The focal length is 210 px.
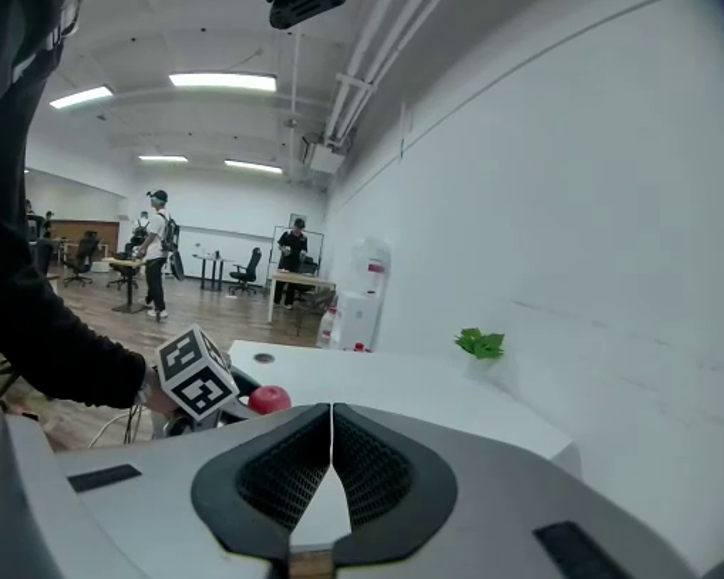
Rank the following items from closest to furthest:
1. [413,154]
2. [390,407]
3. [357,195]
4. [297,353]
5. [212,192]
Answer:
[390,407] < [297,353] < [413,154] < [357,195] < [212,192]

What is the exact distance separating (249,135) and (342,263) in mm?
3312

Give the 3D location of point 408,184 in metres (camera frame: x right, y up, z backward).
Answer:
(0.384, 0.841, -1.618)

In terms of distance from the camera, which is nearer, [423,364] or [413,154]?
[423,364]

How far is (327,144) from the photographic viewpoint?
9.561 feet

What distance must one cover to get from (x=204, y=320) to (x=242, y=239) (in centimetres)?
264.1

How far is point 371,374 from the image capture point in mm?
649

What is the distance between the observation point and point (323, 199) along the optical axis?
4.954m

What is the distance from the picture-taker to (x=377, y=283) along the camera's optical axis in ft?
5.938

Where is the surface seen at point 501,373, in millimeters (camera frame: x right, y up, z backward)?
(523, -305, -700)

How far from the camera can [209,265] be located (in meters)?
4.310

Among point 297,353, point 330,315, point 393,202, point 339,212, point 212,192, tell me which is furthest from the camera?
point 212,192

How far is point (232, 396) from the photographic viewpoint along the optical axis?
0.211m

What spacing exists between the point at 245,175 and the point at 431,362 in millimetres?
5489

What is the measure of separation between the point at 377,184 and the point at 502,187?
164.3cm

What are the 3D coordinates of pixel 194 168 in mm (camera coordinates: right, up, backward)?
(-3957, 2979, -3866)

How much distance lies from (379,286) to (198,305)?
10.090 feet

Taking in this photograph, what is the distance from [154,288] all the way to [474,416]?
11.122ft

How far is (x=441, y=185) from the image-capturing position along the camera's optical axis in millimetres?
1231

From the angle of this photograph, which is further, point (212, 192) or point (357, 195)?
point (212, 192)

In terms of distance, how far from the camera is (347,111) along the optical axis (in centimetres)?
204.2

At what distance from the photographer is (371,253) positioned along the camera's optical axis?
1748 mm

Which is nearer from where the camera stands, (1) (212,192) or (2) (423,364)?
(2) (423,364)
